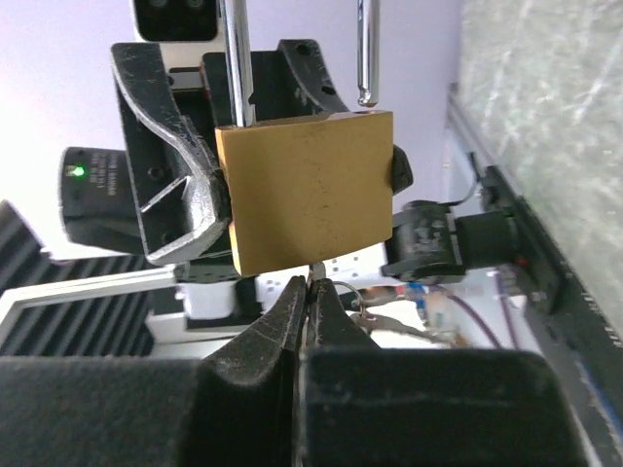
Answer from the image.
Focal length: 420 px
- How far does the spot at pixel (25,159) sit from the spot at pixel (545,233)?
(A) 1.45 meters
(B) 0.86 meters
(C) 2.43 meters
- (B) 0.86 meters
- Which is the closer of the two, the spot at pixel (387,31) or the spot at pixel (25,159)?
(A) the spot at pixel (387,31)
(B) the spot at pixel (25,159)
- (A) the spot at pixel (387,31)
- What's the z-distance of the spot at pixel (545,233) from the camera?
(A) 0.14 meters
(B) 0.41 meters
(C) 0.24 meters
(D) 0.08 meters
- (B) 0.41 meters
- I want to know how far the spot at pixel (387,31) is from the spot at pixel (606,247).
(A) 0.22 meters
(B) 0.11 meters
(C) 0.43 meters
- (C) 0.43 meters
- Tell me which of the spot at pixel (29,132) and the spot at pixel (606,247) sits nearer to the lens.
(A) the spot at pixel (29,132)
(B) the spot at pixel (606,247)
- (B) the spot at pixel (606,247)
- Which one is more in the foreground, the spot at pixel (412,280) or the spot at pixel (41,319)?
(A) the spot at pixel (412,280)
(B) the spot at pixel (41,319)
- (A) the spot at pixel (412,280)
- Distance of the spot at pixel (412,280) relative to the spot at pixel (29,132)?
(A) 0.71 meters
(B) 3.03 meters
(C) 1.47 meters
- (A) 0.71 meters
